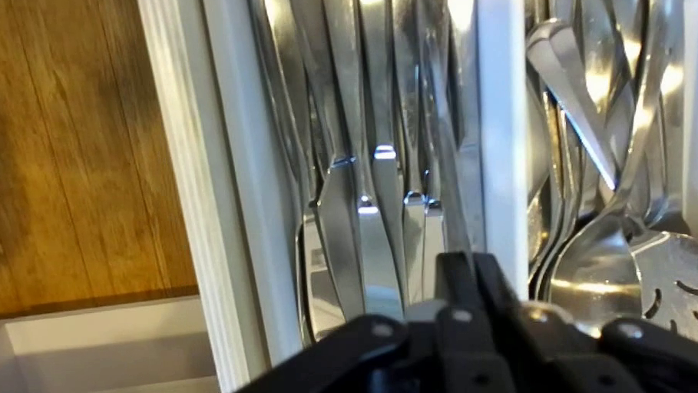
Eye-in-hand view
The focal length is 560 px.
- point (14, 304) farther than the slim silver knife @ (448, 161) by: 31 in.
- depth of point (200, 277): 8 in.
- sensor-to-point (645, 207) distance: 11 in.
- point (14, 304)–point (358, 139) distance: 41 in.
